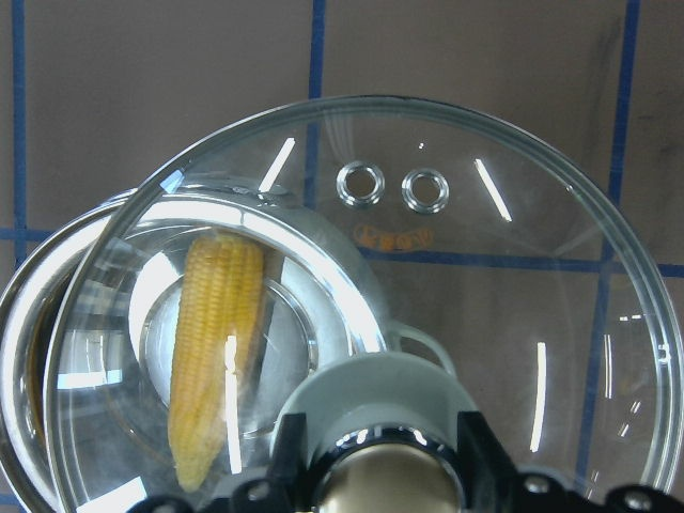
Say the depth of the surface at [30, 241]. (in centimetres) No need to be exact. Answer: Approx. 41 centimetres
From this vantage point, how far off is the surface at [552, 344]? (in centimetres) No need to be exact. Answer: Approx. 40 centimetres
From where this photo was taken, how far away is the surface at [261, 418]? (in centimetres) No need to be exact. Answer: Approx. 27 centimetres
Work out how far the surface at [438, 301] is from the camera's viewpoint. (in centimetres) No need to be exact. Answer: Approx. 40 centimetres
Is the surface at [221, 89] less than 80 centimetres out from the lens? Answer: Yep
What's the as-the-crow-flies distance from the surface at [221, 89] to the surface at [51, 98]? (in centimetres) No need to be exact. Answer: Approx. 14 centimetres
